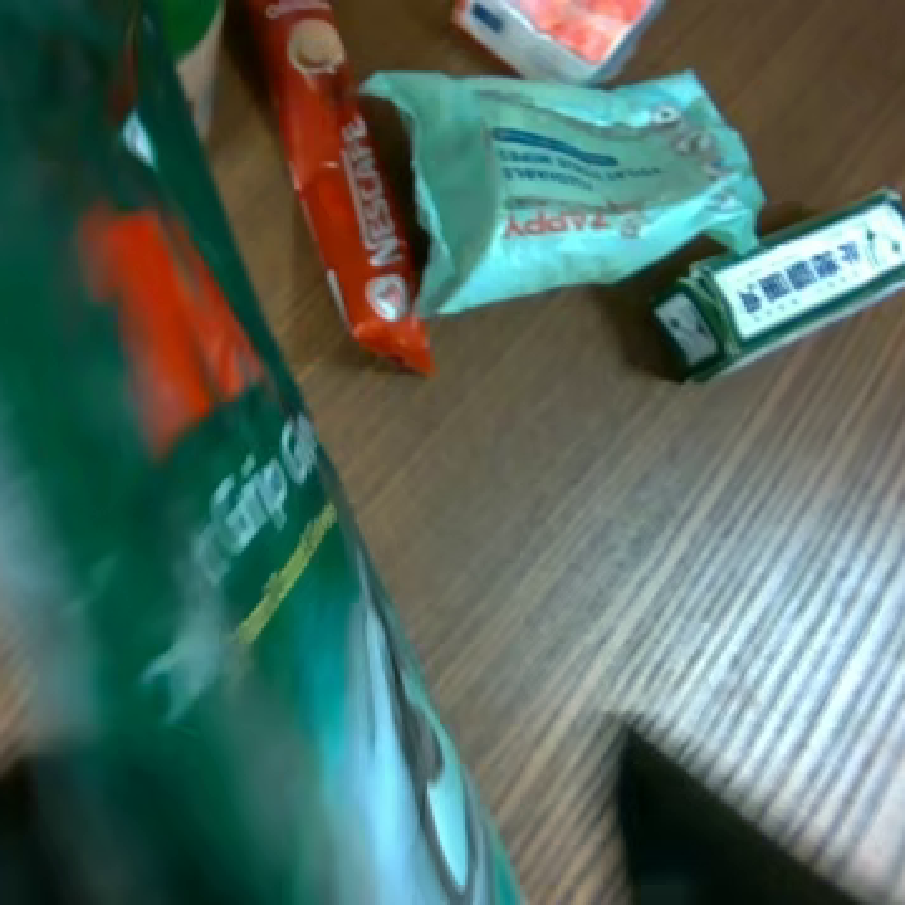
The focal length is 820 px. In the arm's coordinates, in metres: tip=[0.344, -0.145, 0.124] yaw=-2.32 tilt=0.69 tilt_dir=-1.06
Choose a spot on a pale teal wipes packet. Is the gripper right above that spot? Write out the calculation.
Pale teal wipes packet: pixel (574, 177)
Going straight down, the gripper lands at: (230, 681)
Gap right in the image ≈ 0.091 m
Gap up in the image ≈ 0.146 m
Image right, in the arm's axes = (cos(yaw), sin(yaw)) = (cos(-2.32), sin(-2.32)) = (-0.681, -0.732)
Image up, in the arm's axes = (-sin(yaw), cos(yaw)) = (0.732, -0.681)
Move = gap right × image right + gap up × image up = 0.091 × (-0.681, -0.732) + 0.146 × (0.732, -0.681) = (0.045, -0.166) m
New position = tip + move = (0.344, -0.145) + (0.045, -0.166) = (0.389, -0.311) m
Length of the move = √(0.045² + (-0.166)²) = 0.172 m
Lined up (within 0.02 m)? 0.172 ≥ 0.02, so no
